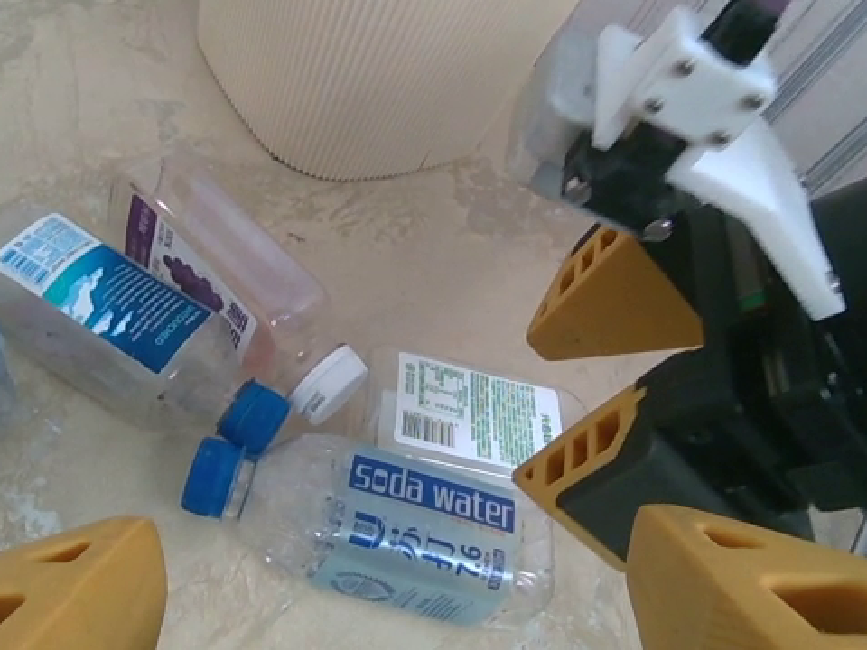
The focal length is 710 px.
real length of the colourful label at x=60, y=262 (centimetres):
8.8
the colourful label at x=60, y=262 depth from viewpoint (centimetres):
30.9
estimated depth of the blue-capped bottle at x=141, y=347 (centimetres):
30.1
